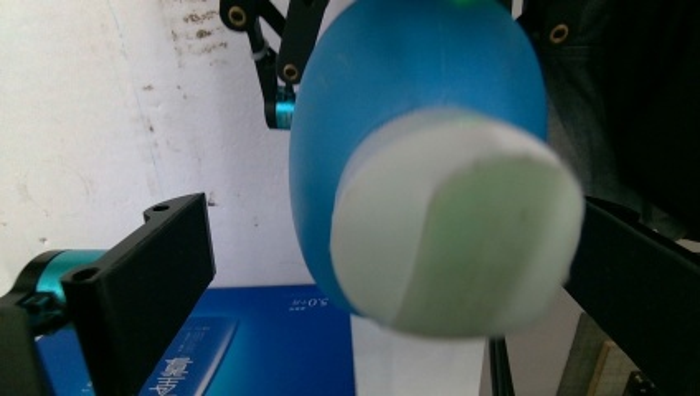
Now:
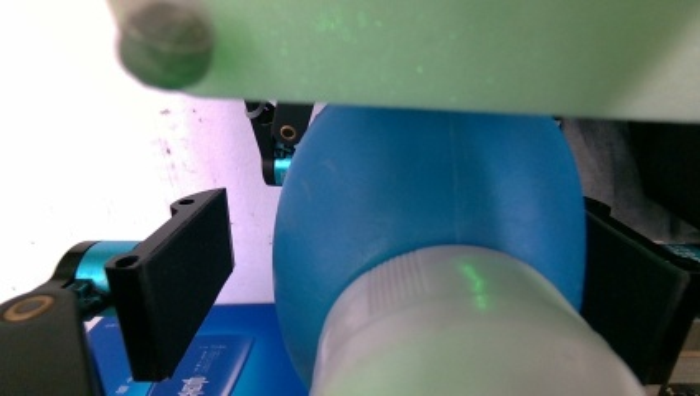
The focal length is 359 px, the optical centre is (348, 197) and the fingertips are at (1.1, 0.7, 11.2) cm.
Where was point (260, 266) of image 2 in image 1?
[246, 249]
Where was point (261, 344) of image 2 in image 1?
[247, 324]
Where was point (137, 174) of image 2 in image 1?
[118, 152]
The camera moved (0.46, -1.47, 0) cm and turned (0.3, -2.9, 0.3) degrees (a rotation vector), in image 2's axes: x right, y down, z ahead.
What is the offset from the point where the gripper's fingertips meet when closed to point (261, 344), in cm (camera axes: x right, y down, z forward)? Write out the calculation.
Same point in image 1: (247, 324)
Lens distortion: small
With the camera's turn undone = (247, 324) rotated by (-0.3, 2.9, -0.3) degrees = (267, 325)
Shift in y = 325 - 344 = -19 px
Pixels from centre = 325 - 197 = 128 px
Depth = (focal length * move down - pixels from centre * move ahead) / shift = (359 * (-1.47) - 128 * 0) / (-19) = (-527.73 - 0) / (-19) = -527.73 / (-19) = 27.8 cm
Right of the camera = (x - centre x) * depth / focal length = (261 - 348) * 27.8 / 359 = -6.7 cm
Down from the camera = (y - centre y) * depth / focal length = (344 - 197) * 27.8 / 359 = 11.4 cm
Offset = (right, down, depth) - fingertips = (-6.7, 11.4, 27.8) - (1.1, 0.7, 11.2) = (-7.8, 10.7, 16.6) cm
Would the fingertips close on that exact spot? no
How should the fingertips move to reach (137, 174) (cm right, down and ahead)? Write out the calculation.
Same point in image 1: (118, 152)
Lens distortion: small
With the camera's turn undone = (118, 152) rotated by (-0.3, 2.9, -0.3) degrees = (143, 156)
Shift in y = 156 - 174 = -18 px
Pixels from centre = 156 - 197 = -41 px
Depth = (focal length * move down - pixels from centre * move ahead) / shift = (359 * (-1.47) - (-41) * 0) / (-18) = (-527.73 - 0) / (-18) = -527.73 / (-18) = 29.3 cm
Right of the camera: about -17.4 cm
Down from the camera: about -1.9 cm
Offset = (right, down, depth) - fingertips = (-17.4, -1.9, 29.3) - (1.1, 0.7, 11.2) = (-18.5, -2.6, 18.1) cm
Would the fingertips close on that exact spot? no
